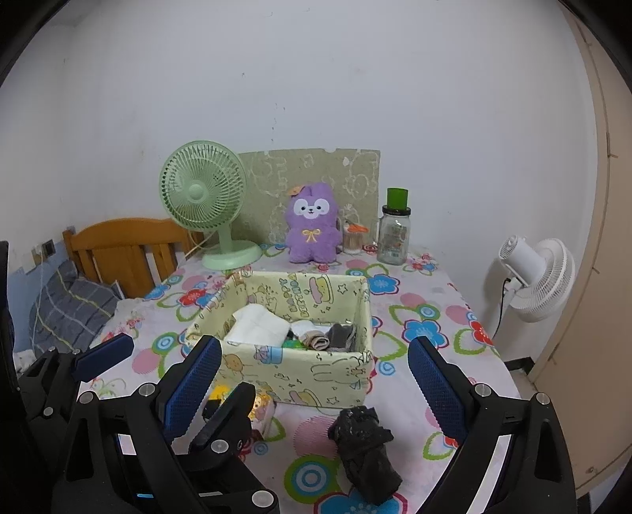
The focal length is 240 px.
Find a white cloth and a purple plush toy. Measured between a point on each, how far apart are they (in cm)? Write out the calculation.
White cloth: at (255, 325), depth ≈ 30.3 cm
Purple plush toy: at (315, 236), depth ≈ 58.1 cm
Difference in the image plane ≈ 17.1 cm
Depth difference = 58.1 − 30.3 = 27.8 cm
Distance = √(difference in the image plane² + depth difference²) = √(17.1² + 27.8²) = 32.6 cm
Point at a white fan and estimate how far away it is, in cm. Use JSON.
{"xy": [523, 261], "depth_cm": 50.5}
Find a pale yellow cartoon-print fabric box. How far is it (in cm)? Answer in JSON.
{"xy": [301, 377], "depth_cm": 22.1}
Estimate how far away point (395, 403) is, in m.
0.248
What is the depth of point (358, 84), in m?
0.511
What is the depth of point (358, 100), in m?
0.534
